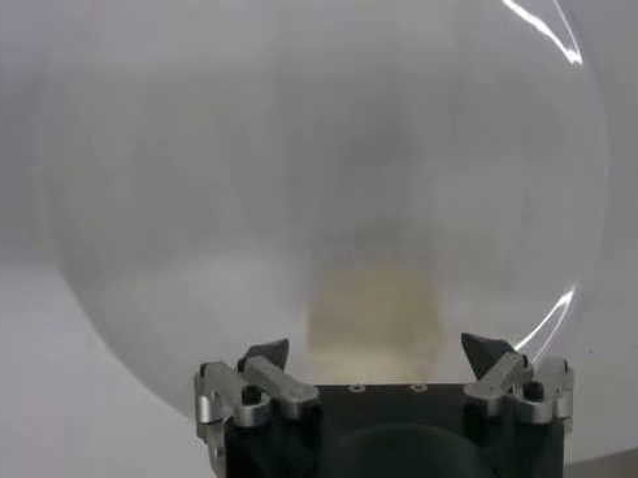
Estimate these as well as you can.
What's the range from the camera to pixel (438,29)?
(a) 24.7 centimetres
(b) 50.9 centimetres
a
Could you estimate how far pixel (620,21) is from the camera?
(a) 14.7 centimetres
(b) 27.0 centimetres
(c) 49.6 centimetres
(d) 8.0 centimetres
b
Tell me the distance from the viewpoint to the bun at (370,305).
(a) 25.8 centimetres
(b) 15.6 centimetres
a
